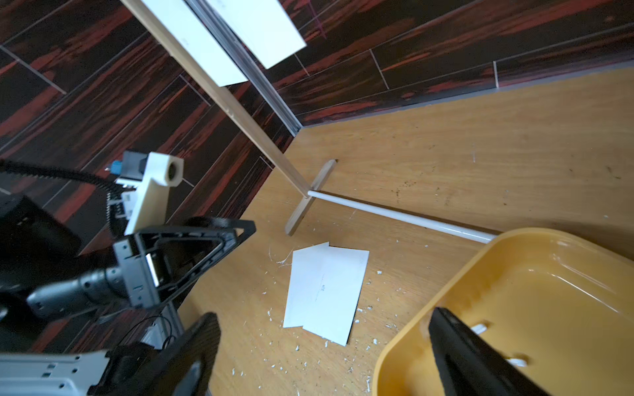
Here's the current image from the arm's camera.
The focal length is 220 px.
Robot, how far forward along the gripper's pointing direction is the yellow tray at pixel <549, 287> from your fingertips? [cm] 10.9
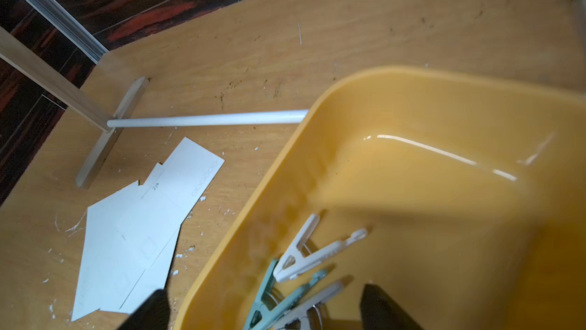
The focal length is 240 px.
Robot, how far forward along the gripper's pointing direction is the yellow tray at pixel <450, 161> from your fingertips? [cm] 10.0
